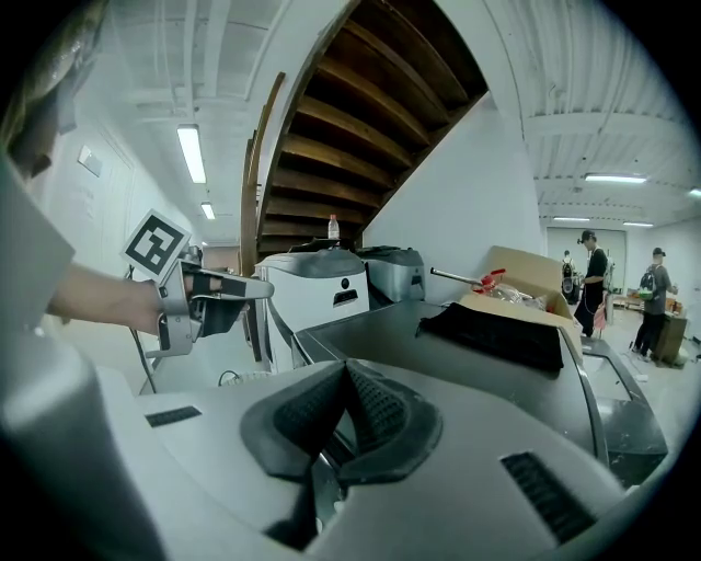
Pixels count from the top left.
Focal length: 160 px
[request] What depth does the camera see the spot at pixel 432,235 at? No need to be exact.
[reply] ~56 inches
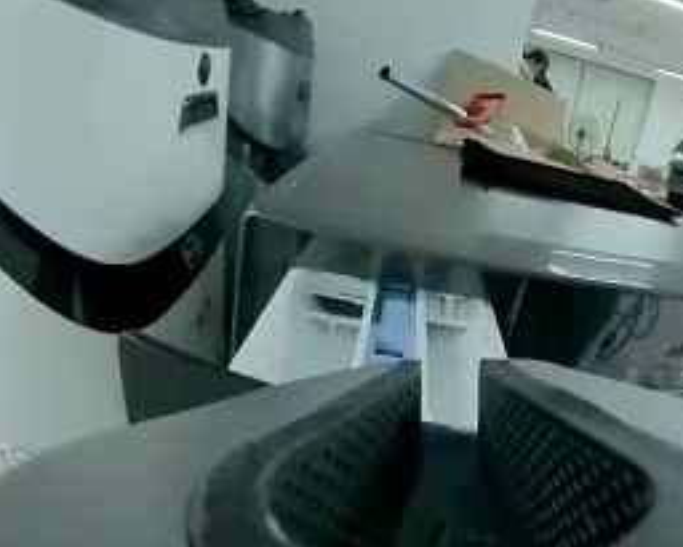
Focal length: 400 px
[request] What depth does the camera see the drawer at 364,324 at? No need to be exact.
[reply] ~11 inches
